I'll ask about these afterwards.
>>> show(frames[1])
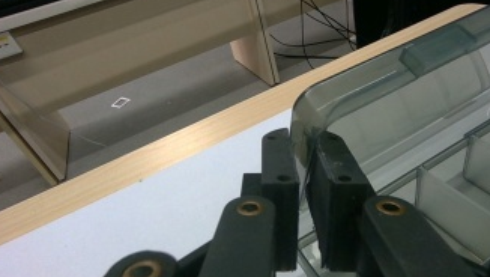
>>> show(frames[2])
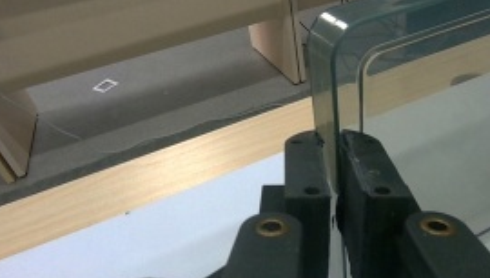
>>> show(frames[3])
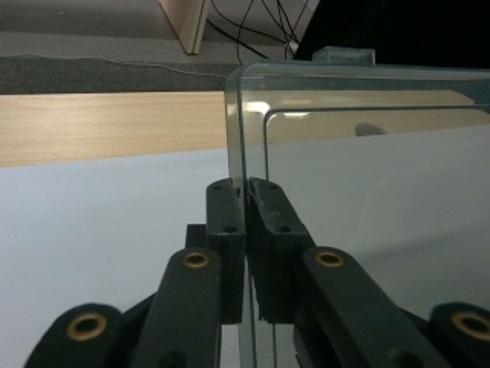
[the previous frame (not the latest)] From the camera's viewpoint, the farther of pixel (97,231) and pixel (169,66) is pixel (169,66).
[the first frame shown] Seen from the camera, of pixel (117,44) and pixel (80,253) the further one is pixel (117,44).
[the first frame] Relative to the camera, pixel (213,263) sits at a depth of 5.6 centimeters.
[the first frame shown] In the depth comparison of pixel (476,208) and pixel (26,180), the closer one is pixel (476,208).
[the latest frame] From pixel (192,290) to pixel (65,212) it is 14.9 centimeters.
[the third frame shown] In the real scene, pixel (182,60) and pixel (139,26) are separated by 31.5 centimeters, point to point.
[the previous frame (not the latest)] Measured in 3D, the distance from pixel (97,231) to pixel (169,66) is 193.2 centimeters.
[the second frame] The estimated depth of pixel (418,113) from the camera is 13.9 centimeters.
